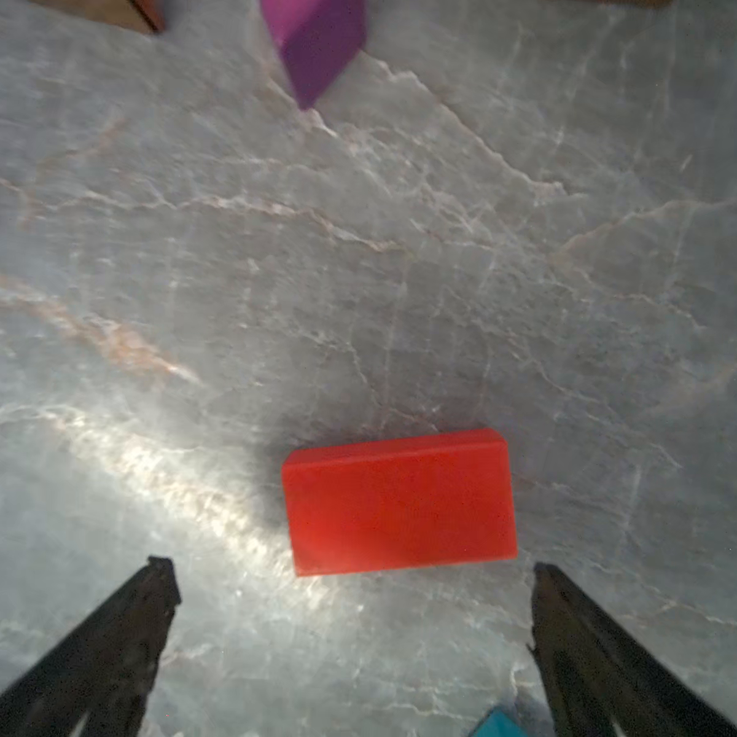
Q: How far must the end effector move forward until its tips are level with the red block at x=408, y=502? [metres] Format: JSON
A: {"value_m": 0.017}
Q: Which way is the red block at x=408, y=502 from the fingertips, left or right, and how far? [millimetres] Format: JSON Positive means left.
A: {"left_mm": -17}
